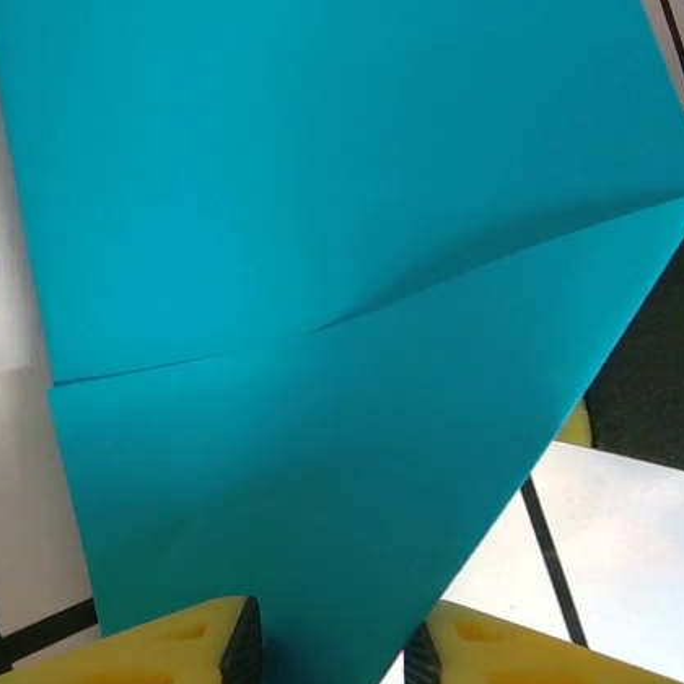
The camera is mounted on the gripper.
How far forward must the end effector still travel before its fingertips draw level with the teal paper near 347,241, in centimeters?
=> Around 3 centimeters to go.
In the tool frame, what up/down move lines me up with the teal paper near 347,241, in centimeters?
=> Shift 5 centimeters up.
